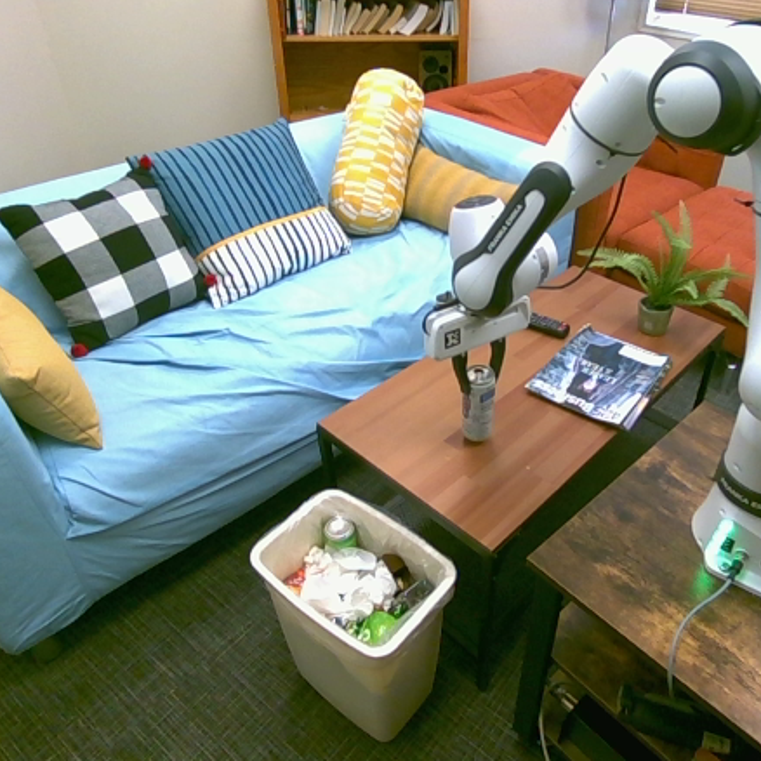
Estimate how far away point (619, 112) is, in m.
0.788
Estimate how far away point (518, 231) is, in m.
0.893
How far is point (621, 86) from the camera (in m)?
0.775
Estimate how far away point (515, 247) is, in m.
0.905
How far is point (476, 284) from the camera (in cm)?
95.1
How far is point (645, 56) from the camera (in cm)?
75.8
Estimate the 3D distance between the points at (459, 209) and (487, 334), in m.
0.231
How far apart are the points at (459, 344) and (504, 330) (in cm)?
9.2
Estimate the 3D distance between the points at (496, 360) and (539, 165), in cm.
43.6
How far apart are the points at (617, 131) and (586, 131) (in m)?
0.039
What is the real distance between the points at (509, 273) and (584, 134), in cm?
20.2
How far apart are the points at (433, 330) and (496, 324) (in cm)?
12.0
